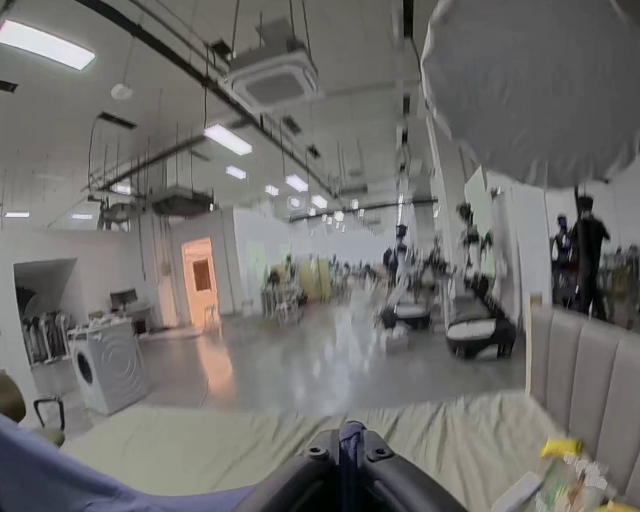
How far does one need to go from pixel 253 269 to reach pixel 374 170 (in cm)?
438.3

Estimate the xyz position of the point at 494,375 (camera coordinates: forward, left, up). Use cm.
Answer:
(199.3, -146.6, -95.9)

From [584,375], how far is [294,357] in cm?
338.6

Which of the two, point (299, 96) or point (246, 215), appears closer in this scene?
point (299, 96)

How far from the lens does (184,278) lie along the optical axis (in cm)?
754.9

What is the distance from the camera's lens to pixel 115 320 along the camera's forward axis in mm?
2480

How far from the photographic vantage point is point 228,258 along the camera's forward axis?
7.464 metres

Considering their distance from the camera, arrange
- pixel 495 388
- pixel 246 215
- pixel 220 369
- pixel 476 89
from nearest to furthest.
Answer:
pixel 476 89 < pixel 495 388 < pixel 220 369 < pixel 246 215

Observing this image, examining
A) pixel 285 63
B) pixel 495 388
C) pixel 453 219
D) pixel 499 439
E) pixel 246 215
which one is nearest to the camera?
pixel 499 439

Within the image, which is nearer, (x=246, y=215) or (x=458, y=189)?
(x=458, y=189)

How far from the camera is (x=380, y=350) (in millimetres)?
3304

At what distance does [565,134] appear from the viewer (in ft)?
2.306

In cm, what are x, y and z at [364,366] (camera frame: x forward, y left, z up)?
(287.1, -46.6, -115.7)

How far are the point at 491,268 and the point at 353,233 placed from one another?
525.2cm

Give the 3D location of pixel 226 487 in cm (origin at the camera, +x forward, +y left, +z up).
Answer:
(62.1, 28.9, -63.6)

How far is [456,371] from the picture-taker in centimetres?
227.6

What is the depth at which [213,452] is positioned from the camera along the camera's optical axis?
81.3 centimetres

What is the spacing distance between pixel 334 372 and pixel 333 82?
19.447 feet

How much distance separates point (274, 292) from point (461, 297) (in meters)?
4.080

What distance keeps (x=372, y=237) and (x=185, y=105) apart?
567.3 centimetres

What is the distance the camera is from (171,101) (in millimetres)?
5412

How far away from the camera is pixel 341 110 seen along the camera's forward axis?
697.5 centimetres

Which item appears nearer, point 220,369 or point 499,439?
point 499,439
